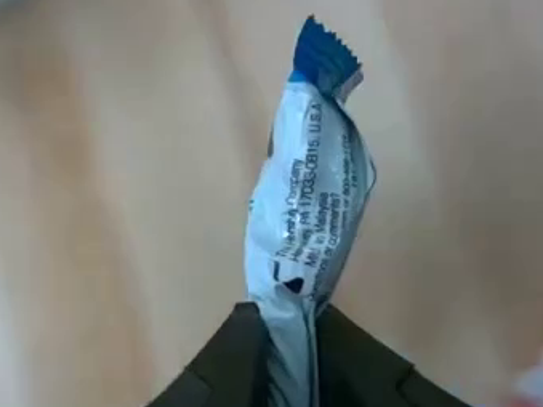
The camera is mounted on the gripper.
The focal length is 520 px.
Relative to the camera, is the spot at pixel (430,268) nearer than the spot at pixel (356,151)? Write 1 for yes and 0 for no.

0

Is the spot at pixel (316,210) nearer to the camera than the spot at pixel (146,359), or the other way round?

the spot at pixel (316,210)

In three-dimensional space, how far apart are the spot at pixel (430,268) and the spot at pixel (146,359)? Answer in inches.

3.2 inches

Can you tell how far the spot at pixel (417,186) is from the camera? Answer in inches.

5.3 inches

